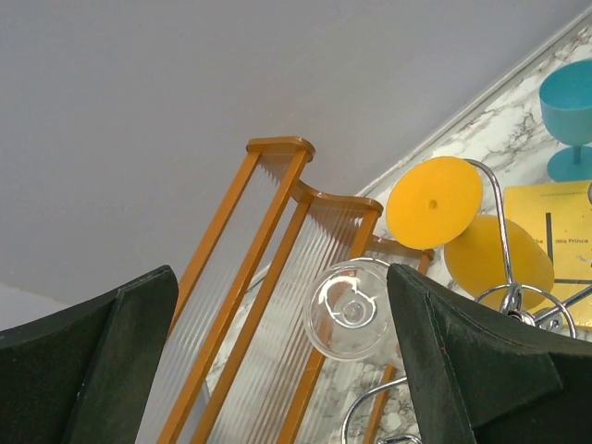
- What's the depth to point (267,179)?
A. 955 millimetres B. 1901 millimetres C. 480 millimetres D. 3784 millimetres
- C
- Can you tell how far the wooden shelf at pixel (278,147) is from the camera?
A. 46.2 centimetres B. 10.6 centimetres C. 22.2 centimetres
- A
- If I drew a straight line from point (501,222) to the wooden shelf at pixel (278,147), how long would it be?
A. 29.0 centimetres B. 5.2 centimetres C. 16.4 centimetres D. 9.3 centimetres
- A
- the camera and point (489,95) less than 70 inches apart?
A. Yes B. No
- A
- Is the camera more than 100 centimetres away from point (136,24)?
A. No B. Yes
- A
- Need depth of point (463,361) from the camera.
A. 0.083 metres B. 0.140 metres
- A
